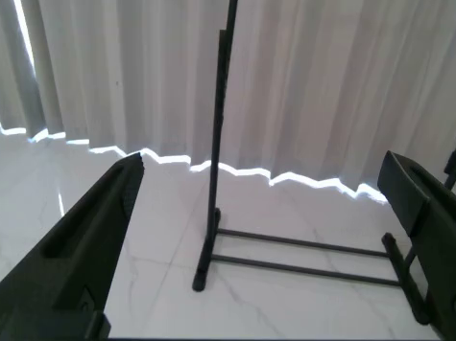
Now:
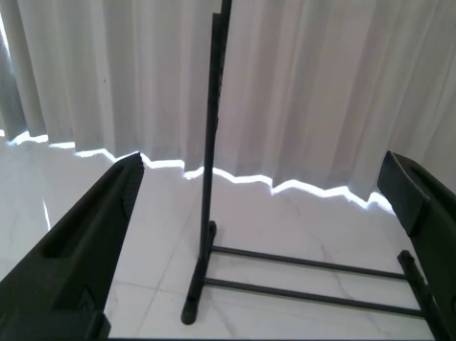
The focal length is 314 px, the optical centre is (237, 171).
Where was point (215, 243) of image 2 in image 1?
[220, 226]
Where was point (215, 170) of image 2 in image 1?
[219, 163]
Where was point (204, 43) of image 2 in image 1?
[208, 49]
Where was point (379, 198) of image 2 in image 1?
[369, 190]
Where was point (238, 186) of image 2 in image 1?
[239, 178]
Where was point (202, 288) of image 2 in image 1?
[209, 263]
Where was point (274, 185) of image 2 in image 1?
[271, 177]
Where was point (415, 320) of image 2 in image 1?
[393, 289]
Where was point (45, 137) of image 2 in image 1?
[63, 134]
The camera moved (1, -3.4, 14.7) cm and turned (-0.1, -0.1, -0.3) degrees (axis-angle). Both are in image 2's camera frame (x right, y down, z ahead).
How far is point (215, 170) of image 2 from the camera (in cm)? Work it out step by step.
Same point in image 1: (219, 163)
Lens distortion: small
With the camera's turn undone = (219, 163) rotated by (0.1, 0.1, 0.3) degrees = (220, 162)
Disparity in y = 162 - 170 = -8 px, too small to triangulate
Depth by eye ~ 151.8 cm
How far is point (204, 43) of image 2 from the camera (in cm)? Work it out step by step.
Same point in image 1: (208, 49)
Lens distortion: small
With the camera's turn undone = (208, 49) rotated by (0.1, 0.1, 0.3) degrees = (209, 48)
Disparity in x = 209 - 204 = 5 px, too small to triangulate
Depth by eye ~ 128.5 cm
